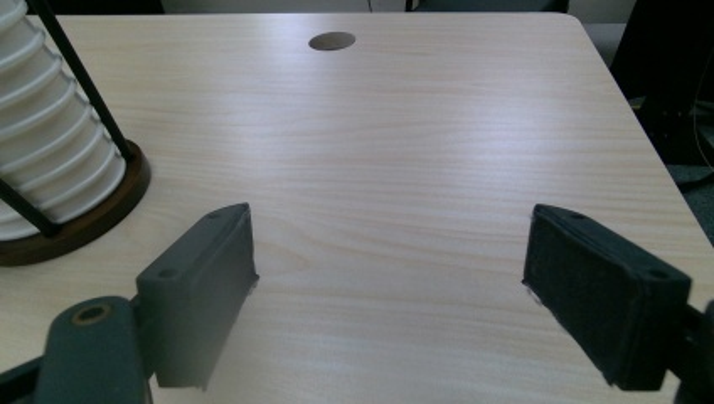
- What's the range from the camera to the spot at (467, 357)? Use a full sentence.
- The camera is separated from the spot at (467, 357) by 5.7 inches.
- The spot at (287, 322) closer than the spot at (475, 98)? True or false?
- true
- Please report the distance between the lens and the spot at (399, 270). Use a full sentence.
- The range from the camera to the spot at (399, 270) is 7.0 inches.
